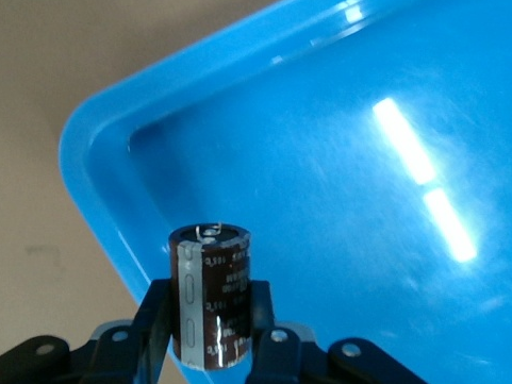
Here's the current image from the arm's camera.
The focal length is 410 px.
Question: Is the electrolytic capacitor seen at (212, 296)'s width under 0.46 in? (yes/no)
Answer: No

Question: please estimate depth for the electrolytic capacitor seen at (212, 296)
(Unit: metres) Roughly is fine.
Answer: Approx. 0.14 m

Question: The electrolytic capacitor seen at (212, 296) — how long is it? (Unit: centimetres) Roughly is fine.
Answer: Approx. 5 cm

